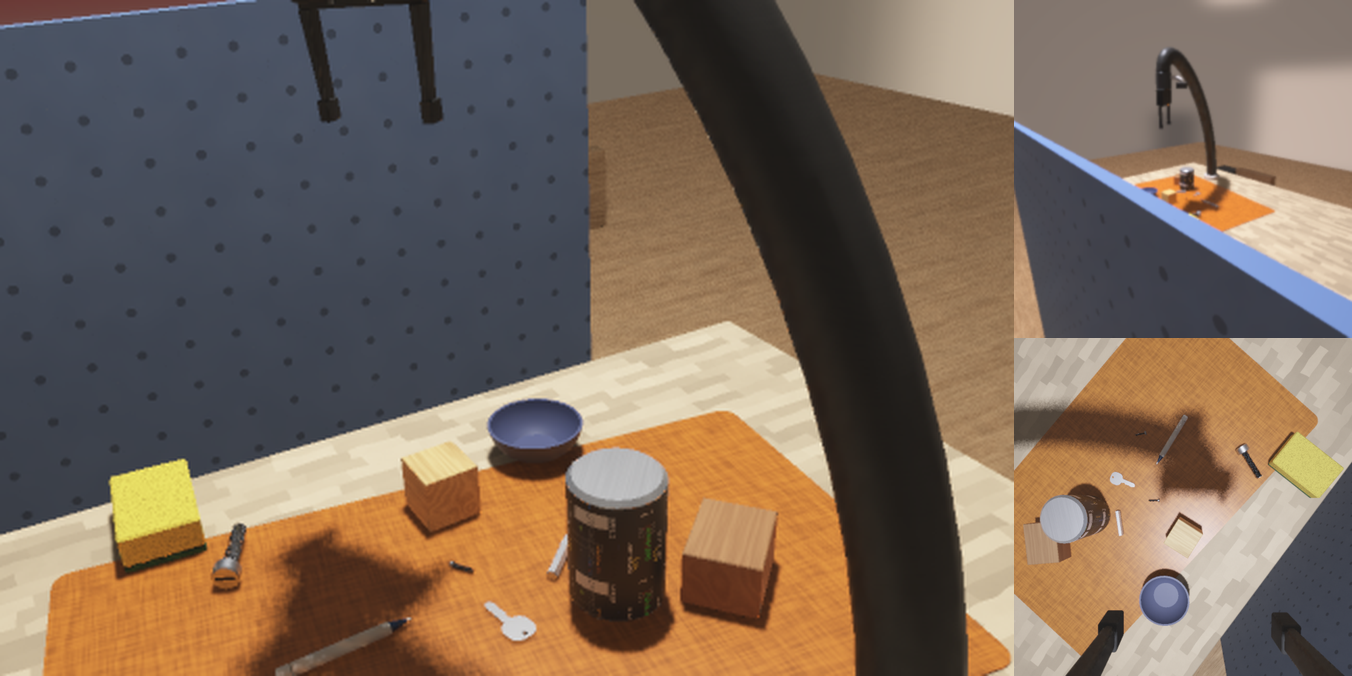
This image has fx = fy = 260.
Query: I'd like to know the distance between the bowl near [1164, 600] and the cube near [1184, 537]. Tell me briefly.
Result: The distance is about 0.142 m.
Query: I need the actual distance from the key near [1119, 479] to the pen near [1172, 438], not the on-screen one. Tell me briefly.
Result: Somewhere around 0.127 m.
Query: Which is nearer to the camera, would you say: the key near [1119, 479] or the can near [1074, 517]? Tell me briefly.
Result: Going with the can.
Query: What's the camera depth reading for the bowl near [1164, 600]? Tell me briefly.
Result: The bowl near [1164, 600] sits about 0.489 m away.
